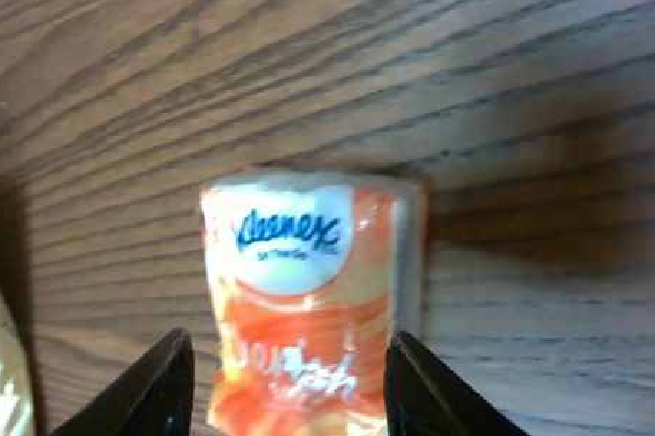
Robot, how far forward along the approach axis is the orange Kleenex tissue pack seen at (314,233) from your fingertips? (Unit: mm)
17
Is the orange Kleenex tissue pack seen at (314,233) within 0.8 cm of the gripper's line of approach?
No
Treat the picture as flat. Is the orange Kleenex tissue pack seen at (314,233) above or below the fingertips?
Above
